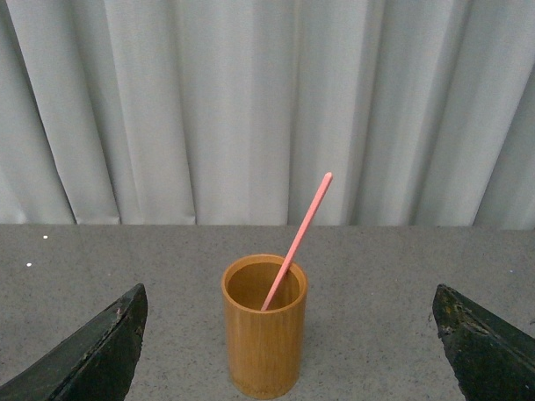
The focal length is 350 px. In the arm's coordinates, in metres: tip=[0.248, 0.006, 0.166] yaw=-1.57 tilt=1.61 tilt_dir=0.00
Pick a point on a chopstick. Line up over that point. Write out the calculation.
Chopstick: pixel (302, 228)
Going straight down, the gripper lands: below the picture
Error right in the picture ≈ 0.035 m
Error up in the picture ≈ 0.212 m
Picture right, in the arm's axes = (cos(yaw), sin(yaw)) = (cos(-1.57), sin(-1.57)) = (0.001, -1.000)
Picture up, in the arm's axes = (-sin(yaw), cos(yaw)) = (1.000, 0.001)
Move = error right × picture right + error up × picture up = 0.035 × (0.001, -1.000) + 0.212 × (1.000, 0.001) = (0.212, -0.035) m
Goal = tip + move = (0.248, 0.006) + (0.212, -0.035) = (0.460, -0.029) m
Length of the move = √(0.212² + (-0.035)²) = 0.215 m
Lined up to begin with (within 0.02 m)? 0.215 ≥ 0.02, so no
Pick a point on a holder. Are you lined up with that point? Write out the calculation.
Holder: pixel (264, 351)
Going straight down, the gripper lands: below the picture
Error right in the picture ≈ -0.004 m
Error up in the picture ≈ 0.145 m
Picture right, in the arm's axes = (cos(yaw), sin(yaw)) = (cos(-1.57), sin(-1.57)) = (0.001, -1.000)
Picture up, in the arm's axes = (-sin(yaw), cos(yaw)) = (1.000, 0.001)
Move = error right × picture right + error up × picture up = -0.004 × (0.001, -1.000) + 0.145 × (1.000, 0.001) = (0.145, 0.004) m
Goal = tip + move = (0.248, 0.006) + (0.145, 0.004) = (0.393, 0.010) m
Length of the move = √(0.145² + 0.004²) = 0.145 m
Lined up (within 0.02 m)? 0.145 ≥ 0.02, so no
